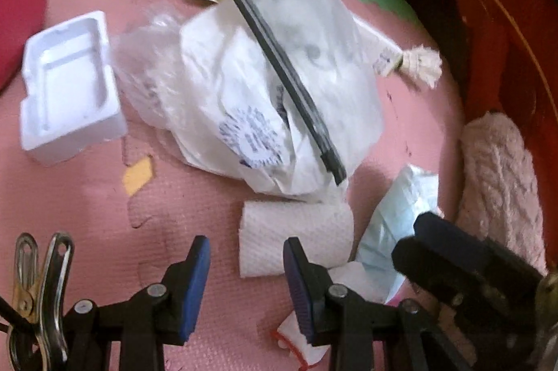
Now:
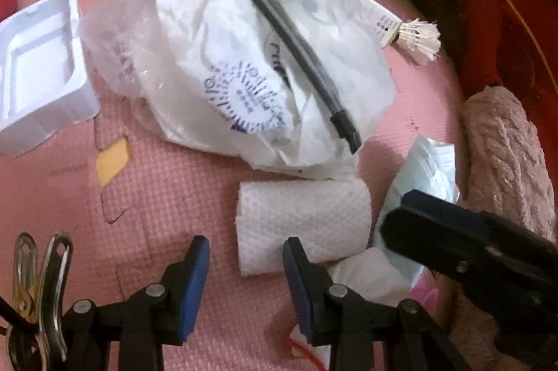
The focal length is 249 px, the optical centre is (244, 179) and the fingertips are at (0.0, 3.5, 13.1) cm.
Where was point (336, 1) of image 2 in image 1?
[338, 45]
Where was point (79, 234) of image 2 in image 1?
[107, 236]
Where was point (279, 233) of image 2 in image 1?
[273, 245]
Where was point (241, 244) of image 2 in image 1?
[241, 252]
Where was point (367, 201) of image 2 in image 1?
[350, 222]
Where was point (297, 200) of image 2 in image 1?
[290, 218]
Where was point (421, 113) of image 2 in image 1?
[417, 139]
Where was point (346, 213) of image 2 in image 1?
[331, 231]
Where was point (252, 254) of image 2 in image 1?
[250, 261]
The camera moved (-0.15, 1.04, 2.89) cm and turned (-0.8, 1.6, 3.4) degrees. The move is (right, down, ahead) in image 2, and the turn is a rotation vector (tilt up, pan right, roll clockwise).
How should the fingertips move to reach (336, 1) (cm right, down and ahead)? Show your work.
In image 1: (338, 45)
Lens distortion: too large to triangulate
Depth ~ 11.7 cm
Right of the camera ~ 5.7 cm
Down from the camera ~ -11.1 cm
From the fingertips = (right, down, depth) - fingertips = (5.7, -11.1, 11.7) - (0.0, 3.5, 13.1) = (5.7, -14.6, -1.4) cm
Would closing now pinch that exact spot? no
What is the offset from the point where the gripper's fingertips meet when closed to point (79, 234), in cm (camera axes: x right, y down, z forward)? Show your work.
In image 1: (107, 236)
Lens distortion: too large to triangulate
Depth ~ 11.1 cm
Right of the camera ~ -8.9 cm
Down from the camera ~ 3.0 cm
From the fingertips = (right, down, depth) - fingertips = (-8.9, 3.0, 11.1) - (0.0, 3.5, 13.1) = (-8.9, -0.5, -2.0) cm
Would closing now pinch that exact spot? no
